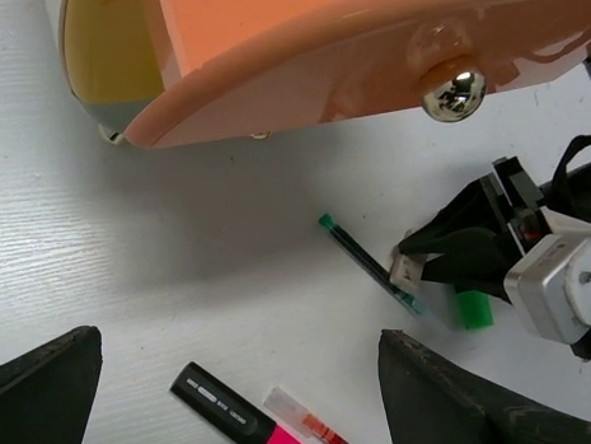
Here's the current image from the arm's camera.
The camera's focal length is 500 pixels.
forward gap from the gripper tips along the approach axis to the pink highlighter	5 centimeters.
